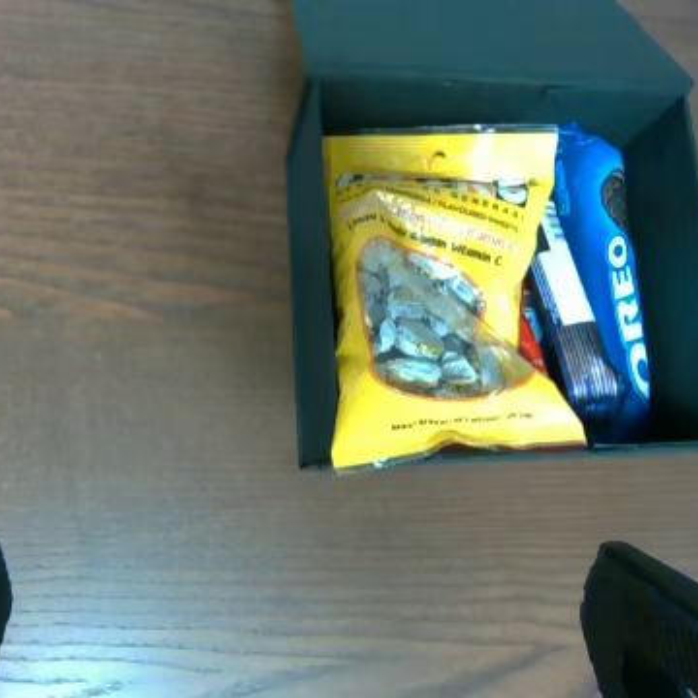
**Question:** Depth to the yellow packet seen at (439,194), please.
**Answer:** 285 mm

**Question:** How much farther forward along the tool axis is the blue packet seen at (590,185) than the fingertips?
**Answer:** 270 mm

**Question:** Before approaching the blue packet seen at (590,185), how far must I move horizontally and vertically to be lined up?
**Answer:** right: 160 mm and up: 4 mm

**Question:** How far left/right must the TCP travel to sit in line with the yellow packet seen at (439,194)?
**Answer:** right: 67 mm

